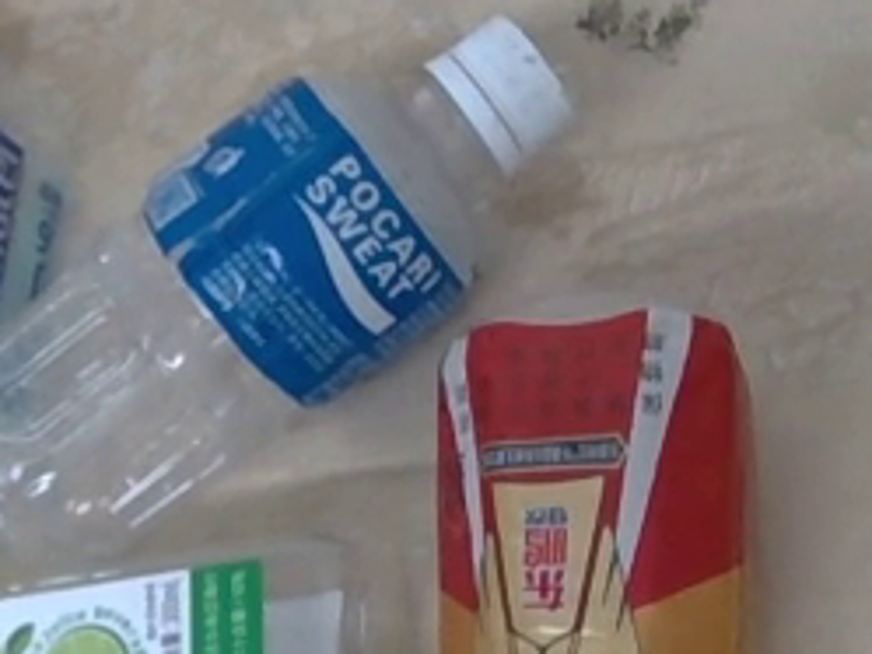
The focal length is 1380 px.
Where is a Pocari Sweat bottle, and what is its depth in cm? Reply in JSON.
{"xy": [313, 239], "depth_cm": 28.6}
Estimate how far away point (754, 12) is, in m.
0.327
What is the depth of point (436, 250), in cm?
29.5
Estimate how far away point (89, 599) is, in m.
0.302
